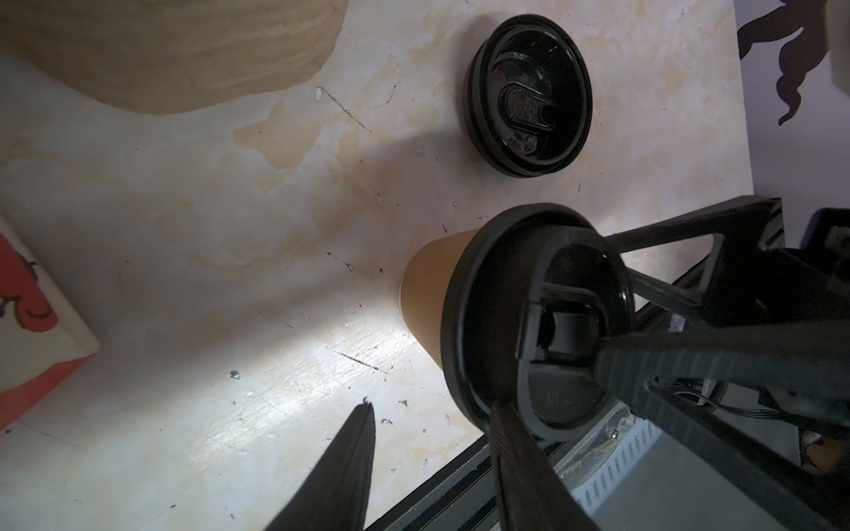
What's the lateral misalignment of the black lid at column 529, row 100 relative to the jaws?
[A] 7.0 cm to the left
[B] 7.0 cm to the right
[B]

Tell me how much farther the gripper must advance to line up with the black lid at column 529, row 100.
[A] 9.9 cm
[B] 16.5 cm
[B]

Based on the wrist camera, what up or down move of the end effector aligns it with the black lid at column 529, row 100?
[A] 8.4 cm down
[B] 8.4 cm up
[B]

